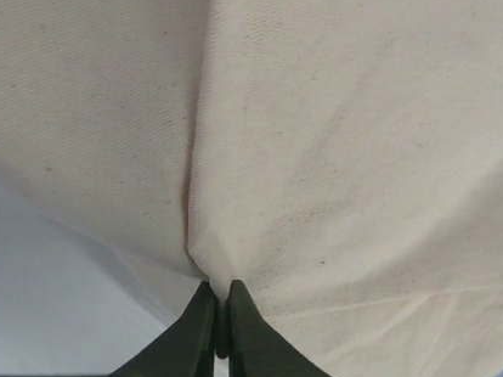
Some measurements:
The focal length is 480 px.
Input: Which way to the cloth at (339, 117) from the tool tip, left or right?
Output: right
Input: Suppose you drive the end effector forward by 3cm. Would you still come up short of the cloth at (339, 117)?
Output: yes
